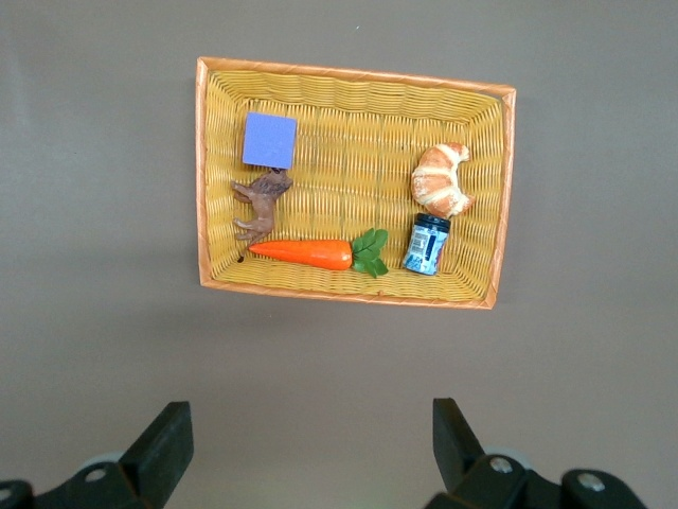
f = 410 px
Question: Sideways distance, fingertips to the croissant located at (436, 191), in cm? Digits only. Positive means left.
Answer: -13.8

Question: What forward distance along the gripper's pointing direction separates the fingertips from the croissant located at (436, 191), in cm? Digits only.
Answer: 38.1

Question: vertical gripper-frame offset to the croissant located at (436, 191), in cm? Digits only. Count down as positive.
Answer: -10.0

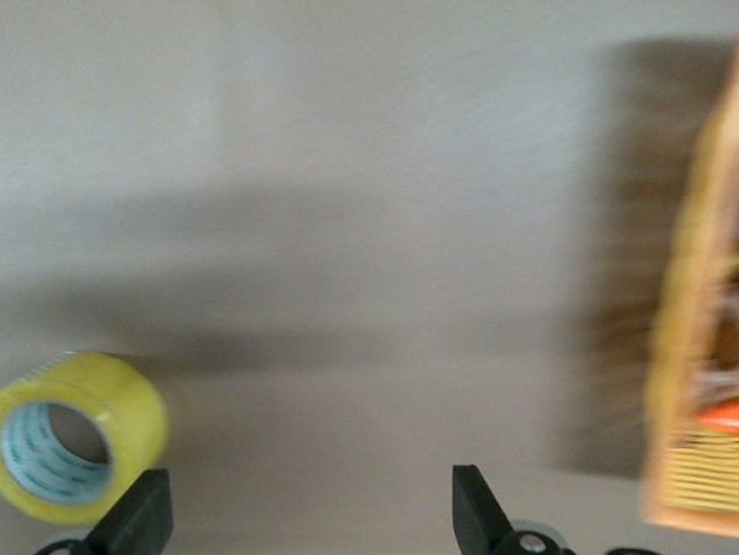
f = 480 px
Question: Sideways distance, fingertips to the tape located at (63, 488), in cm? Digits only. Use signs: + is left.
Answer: +18.2

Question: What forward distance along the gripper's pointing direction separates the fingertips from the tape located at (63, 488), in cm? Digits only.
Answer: 15.5

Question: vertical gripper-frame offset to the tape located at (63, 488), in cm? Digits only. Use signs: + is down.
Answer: +8.9

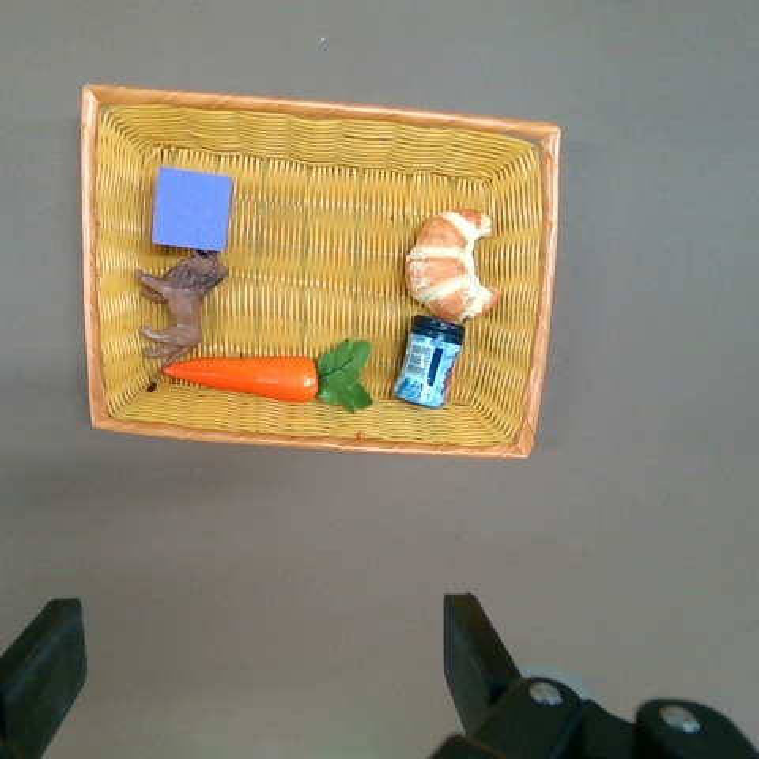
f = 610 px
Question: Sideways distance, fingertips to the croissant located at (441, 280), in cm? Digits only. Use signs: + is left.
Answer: -13.1

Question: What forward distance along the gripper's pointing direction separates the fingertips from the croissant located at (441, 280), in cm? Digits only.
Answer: 38.0

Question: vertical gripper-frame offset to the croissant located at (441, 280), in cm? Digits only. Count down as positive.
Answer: -10.4

